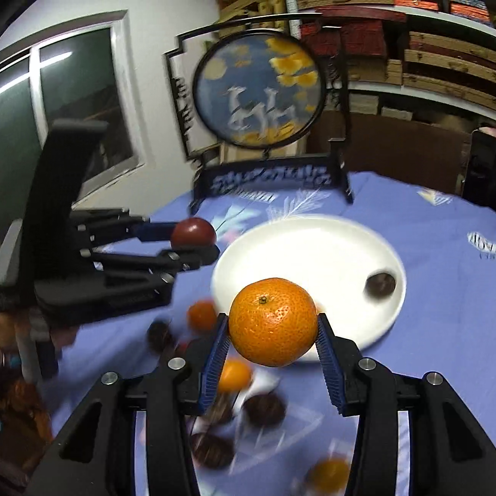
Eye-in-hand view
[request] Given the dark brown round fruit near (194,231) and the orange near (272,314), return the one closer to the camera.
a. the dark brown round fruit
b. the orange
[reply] b.
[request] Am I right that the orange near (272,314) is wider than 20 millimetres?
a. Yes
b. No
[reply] a.
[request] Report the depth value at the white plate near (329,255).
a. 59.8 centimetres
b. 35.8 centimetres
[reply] b.
